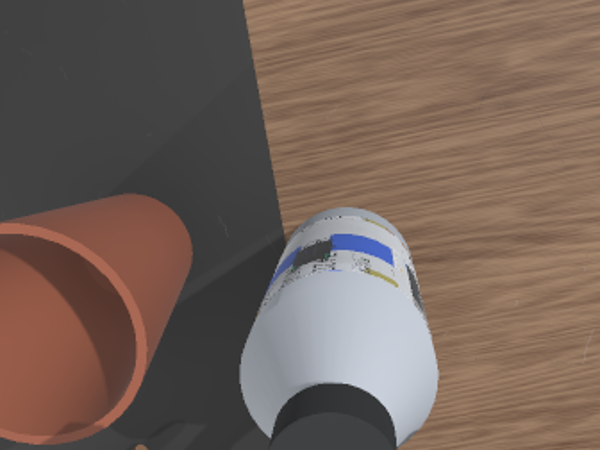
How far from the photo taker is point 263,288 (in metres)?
0.275

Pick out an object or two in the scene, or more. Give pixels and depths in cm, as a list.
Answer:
- cup [49, 315]: 24.5 cm
- bottle [340, 366]: 15.2 cm

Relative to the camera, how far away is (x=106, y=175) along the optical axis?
269 mm

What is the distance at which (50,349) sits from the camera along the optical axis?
0.770ft

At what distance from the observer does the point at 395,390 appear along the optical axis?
15.5cm

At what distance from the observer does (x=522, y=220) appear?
0.839 ft

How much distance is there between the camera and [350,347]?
156 millimetres

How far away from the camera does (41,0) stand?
25.3 cm

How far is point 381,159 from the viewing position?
25.5 centimetres
